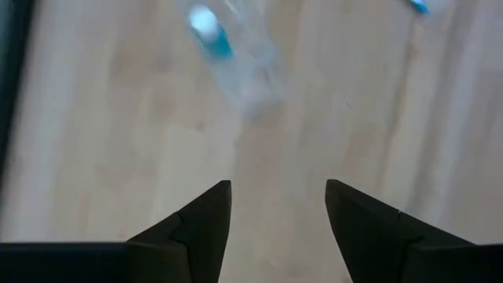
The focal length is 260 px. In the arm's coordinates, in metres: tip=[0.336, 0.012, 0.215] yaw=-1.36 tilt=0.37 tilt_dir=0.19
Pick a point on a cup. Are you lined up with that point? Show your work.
Cup: at (250, 67)
Where the gripper would land: (261, 162)
Error right in the picture ≈ -0.013 m
Error up in the picture ≈ 0.121 m
Picture right, in the arm's axes = (cos(yaw), sin(yaw)) = (cos(-1.36), sin(-1.36)) = (0.209, -0.978)
Picture up, in the arm's axes = (-sin(yaw), cos(yaw)) = (0.978, 0.209)
Move = error right × picture right + error up × picture up = -0.013 × (0.209, -0.978) + 0.121 × (0.978, 0.209) = (0.116, 0.038) m
New position = tip + move = (0.336, 0.012) + (0.116, 0.038) = (0.452, 0.050) m
Length of the move = √(0.116² + 0.038²) = 0.122 m
Lined up (within 0.02 m)? 0.122 ≥ 0.02, so no
